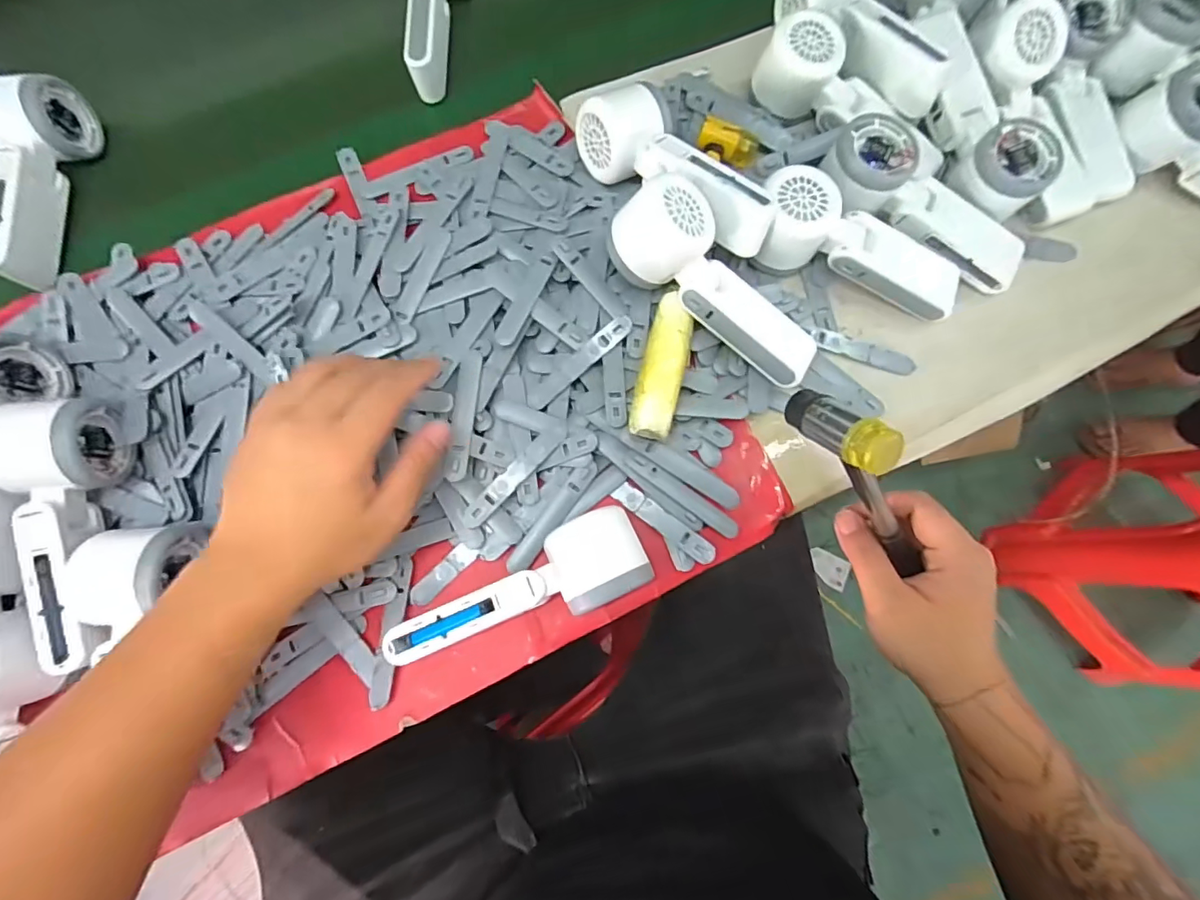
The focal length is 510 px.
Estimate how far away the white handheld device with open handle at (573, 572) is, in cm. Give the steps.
Edges: (389, 663), (639, 538)
Real span ≈ 18.2 cm
Span in pixels = √((639 − 389)² + (663 − 538)²) = 280 px
Distance from the camera = focal length × real span ÷ span in pixels = 510 × 18.2 ÷ 280 = 33.1 cm
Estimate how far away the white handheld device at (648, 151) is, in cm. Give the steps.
Edges: (587, 99), (757, 254)
Real span ≈ 16.8 cm
Span in pixels = √((757 − 587)² + (254 − 99)²) = 230 px
Distance from the camera = focal length × real span ÷ span in pixels = 510 × 16.8 ÷ 230 = 37.3 cm
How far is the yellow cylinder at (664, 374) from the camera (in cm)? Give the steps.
Edges: (677, 291), (639, 437)
Real span ≈ 10.8 cm
Span in pixels = √((677 − 639)² + (437 − 291)²) = 151 px
Distance from the camera = focal length × real span ÷ span in pixels = 510 × 10.8 ÷ 151 = 36.5 cm
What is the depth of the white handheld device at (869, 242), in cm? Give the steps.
Edges: (774, 215), (959, 276)
Real span ≈ 14.7 cm
Span in pixels = √((959 − 774)² + (276 − 215)²) = 195 px
Distance from the camera = focal length × real span ÷ span in pixels = 510 × 14.7 ÷ 195 = 38.4 cm
